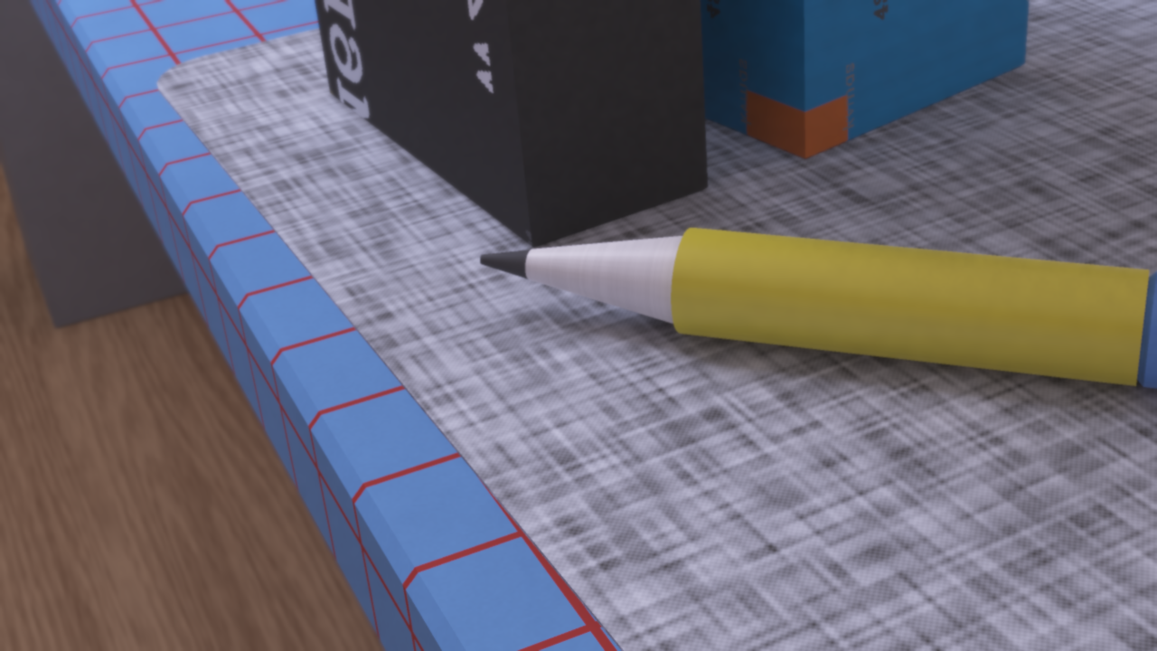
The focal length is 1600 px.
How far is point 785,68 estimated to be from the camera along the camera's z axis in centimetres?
29.9

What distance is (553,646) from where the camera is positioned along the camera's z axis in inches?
7.65

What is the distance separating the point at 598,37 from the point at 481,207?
0.043 meters

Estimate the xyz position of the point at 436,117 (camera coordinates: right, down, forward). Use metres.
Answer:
(-0.027, -0.039, 0.302)

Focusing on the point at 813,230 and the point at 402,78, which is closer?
the point at 813,230

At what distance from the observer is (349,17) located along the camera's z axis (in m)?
0.326

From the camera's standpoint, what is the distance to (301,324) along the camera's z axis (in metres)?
0.267

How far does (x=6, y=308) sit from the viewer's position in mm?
1936

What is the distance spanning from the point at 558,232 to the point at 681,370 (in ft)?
0.161

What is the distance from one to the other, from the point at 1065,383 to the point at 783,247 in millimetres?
46

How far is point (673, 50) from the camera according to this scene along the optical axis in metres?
0.280

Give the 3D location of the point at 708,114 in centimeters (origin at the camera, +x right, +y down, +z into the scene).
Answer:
(2.6, -4.3, 32.3)

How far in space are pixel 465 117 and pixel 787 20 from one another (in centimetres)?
6.2

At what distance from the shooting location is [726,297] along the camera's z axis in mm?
241

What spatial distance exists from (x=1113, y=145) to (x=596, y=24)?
103mm

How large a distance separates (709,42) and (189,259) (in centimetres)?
11.3

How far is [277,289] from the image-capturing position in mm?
278

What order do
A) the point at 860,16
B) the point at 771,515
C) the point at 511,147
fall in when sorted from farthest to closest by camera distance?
the point at 860,16 → the point at 511,147 → the point at 771,515

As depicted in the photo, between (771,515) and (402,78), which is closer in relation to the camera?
(771,515)

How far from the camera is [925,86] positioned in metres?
0.318

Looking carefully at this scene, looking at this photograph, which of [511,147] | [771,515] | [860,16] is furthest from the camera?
[860,16]

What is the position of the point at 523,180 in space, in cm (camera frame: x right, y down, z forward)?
(-0.9, -2.5, 27.6)
